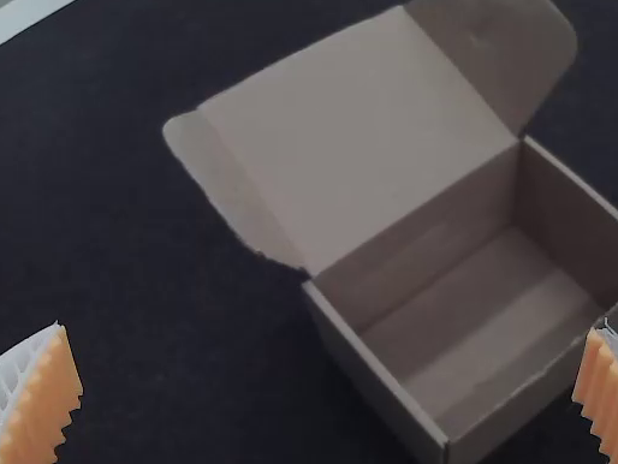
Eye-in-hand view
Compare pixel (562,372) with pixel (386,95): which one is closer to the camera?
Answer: pixel (562,372)
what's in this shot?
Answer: An empty cardboard box with its lid open sits on a dark surface, with ridged orange gripper fingertips at the lower left and right edges.
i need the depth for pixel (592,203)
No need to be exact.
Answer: 37 cm
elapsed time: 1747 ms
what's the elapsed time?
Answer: 1747 ms
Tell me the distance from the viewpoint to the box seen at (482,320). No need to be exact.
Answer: 43 cm
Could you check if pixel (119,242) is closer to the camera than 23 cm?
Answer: no
